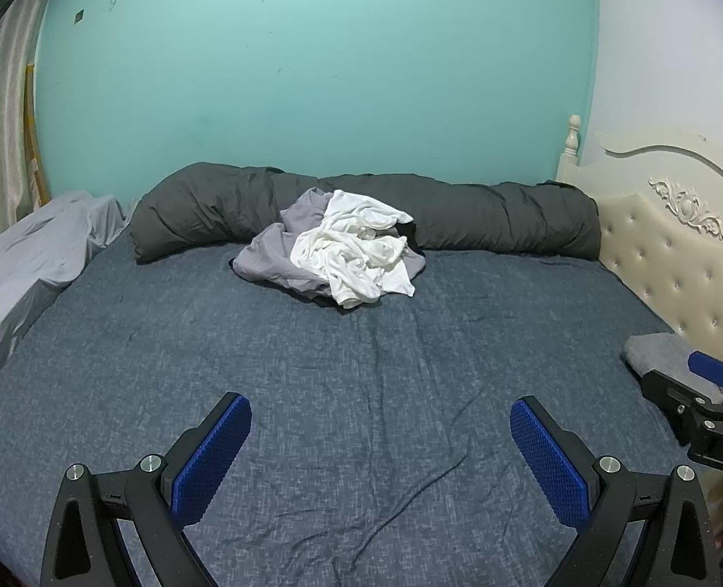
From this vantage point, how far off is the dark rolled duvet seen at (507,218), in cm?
100.6 centimetres.
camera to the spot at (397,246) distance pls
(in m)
0.903 metres.
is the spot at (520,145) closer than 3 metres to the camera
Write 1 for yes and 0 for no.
1
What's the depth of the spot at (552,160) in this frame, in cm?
119.3 centimetres.
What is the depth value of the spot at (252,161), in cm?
115.9 centimetres.
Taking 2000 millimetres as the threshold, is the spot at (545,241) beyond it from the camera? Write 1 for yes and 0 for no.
0
